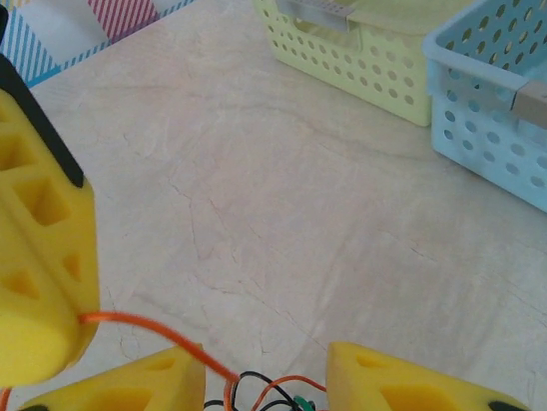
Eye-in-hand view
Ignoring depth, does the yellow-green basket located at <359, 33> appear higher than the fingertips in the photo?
Yes.
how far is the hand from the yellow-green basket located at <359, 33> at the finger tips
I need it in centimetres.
24.7 cm in a straight line.
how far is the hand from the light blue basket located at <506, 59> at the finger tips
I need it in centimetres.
28.2 cm in a straight line.
